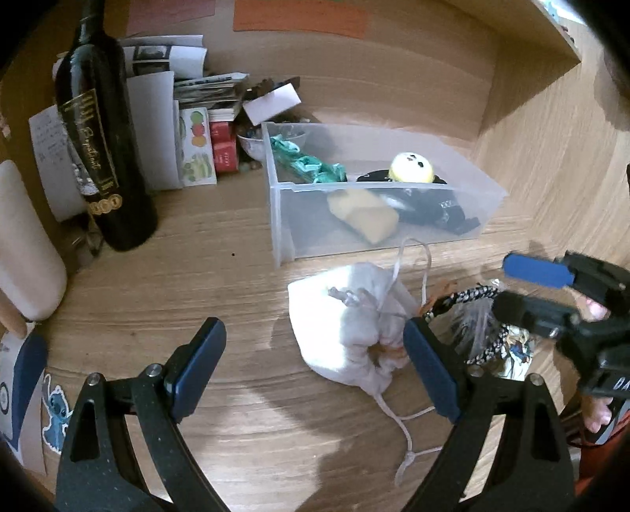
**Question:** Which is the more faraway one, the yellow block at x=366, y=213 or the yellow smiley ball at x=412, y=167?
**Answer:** The yellow smiley ball

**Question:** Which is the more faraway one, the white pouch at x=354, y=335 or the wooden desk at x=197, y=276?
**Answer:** The wooden desk

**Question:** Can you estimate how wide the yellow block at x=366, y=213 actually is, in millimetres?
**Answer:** 32 millimetres

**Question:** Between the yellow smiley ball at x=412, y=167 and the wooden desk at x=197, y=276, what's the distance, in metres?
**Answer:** 0.216 metres

